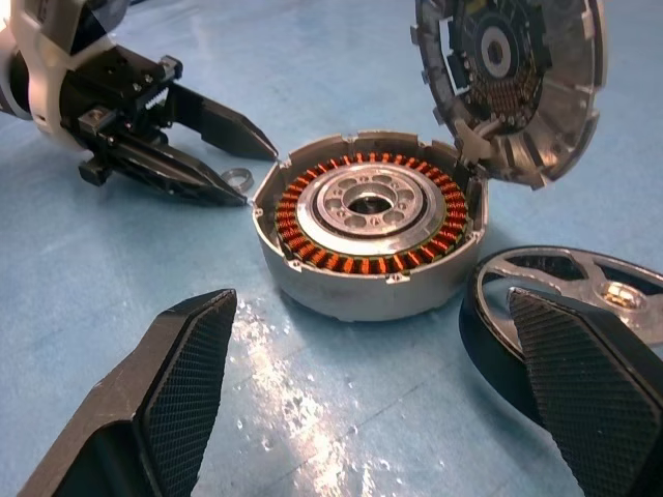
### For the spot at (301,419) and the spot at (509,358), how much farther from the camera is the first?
3.7cm.

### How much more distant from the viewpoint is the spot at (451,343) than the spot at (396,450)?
2.3cm.

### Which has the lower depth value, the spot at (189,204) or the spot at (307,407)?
The spot at (307,407).

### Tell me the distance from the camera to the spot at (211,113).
25.0cm.

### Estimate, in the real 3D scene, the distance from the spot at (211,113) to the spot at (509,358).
21.7cm.

